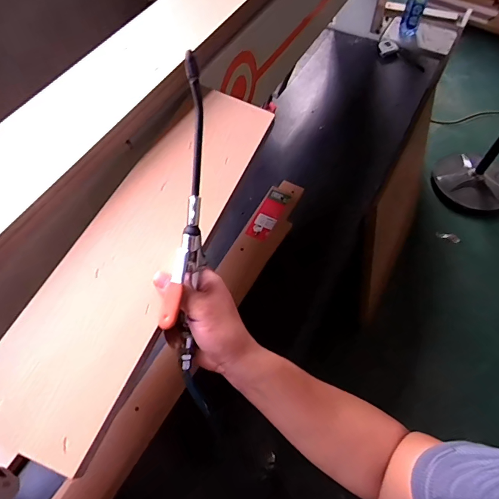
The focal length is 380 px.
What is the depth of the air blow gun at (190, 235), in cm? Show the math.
Opposite edges: (190, 51), (186, 379)
Actual span: about 32.3 cm
Span in pixels = sqrt((190 - 186)^2 + (379 - 51)^2) = 328 px
Depth = focal length * actual span / span in pixels = 380 * 32.3 / 328 = 37.4 cm
